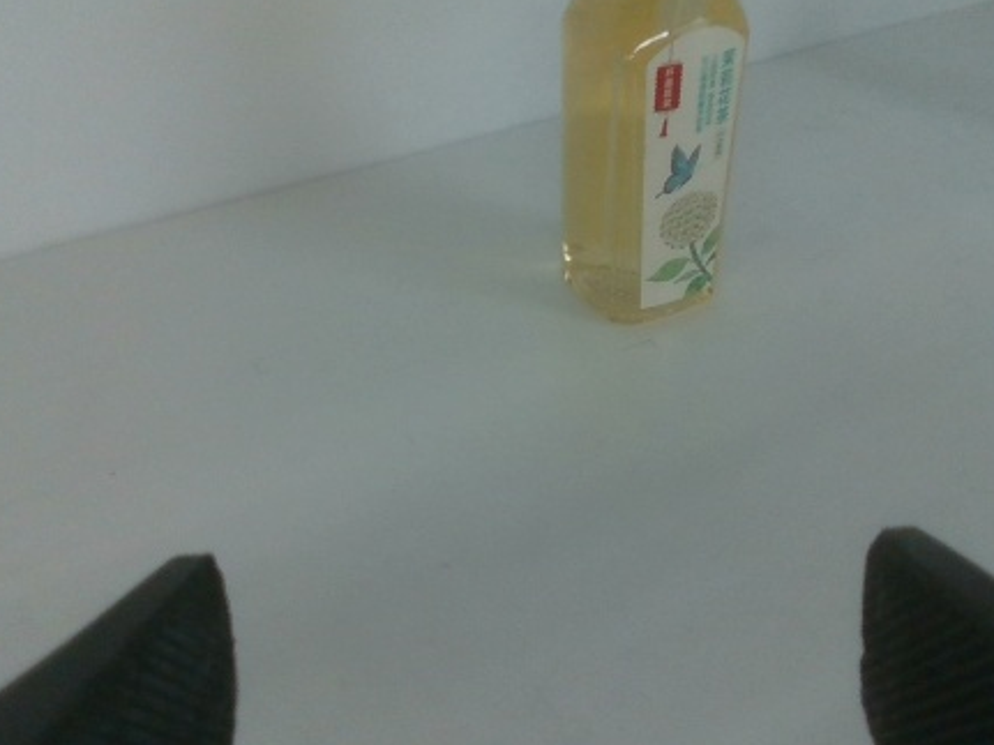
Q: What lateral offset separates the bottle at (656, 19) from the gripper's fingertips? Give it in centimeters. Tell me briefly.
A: Should be 4.4 cm right.
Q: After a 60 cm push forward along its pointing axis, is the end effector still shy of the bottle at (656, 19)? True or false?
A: false
